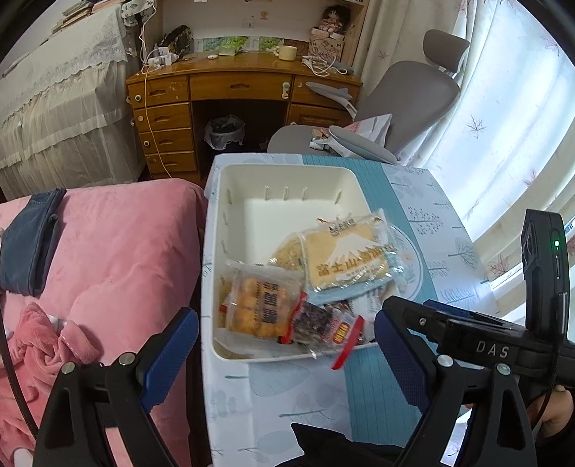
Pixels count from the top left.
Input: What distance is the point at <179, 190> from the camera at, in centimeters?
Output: It's about 63.5 cm away.
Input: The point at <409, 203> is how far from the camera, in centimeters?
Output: I'd say 54.8 cm.
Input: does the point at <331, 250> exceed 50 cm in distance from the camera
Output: No
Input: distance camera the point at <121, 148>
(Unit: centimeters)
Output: About 104.9 cm.
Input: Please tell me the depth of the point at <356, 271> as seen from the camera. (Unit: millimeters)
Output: Looks like 291 mm.
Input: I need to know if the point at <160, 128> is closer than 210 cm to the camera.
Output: Yes
